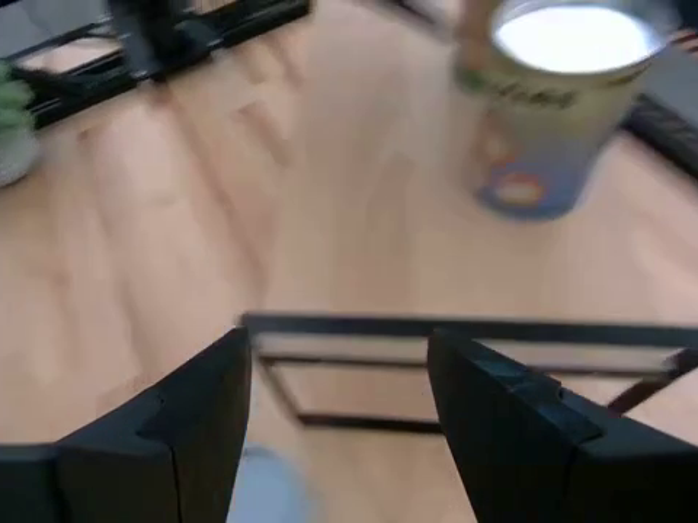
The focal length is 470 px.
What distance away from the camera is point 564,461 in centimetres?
6.3

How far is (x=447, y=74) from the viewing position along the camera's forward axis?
356mm

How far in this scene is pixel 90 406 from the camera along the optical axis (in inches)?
15.13

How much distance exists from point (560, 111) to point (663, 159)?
336mm

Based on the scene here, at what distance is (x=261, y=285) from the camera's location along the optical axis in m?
0.440

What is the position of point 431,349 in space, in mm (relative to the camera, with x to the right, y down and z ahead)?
(18, 20, 109)

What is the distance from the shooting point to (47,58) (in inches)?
26.64

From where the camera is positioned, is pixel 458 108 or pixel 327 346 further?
pixel 458 108

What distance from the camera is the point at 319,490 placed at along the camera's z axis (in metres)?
0.342

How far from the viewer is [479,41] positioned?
0.308 metres

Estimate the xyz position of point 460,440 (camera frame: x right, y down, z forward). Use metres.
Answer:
(0.021, 0.034, 0.092)

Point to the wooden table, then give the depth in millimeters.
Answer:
[204, 218], 487 millimeters

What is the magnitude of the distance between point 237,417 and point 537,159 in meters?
0.208

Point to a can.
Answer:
(563, 100)

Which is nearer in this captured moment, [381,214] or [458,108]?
[381,214]

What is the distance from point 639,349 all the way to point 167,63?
629 mm

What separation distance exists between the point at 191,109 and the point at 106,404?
374 mm

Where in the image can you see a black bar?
(479, 333)

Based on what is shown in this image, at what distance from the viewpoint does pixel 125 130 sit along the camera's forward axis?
57.4cm

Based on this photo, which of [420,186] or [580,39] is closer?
[580,39]
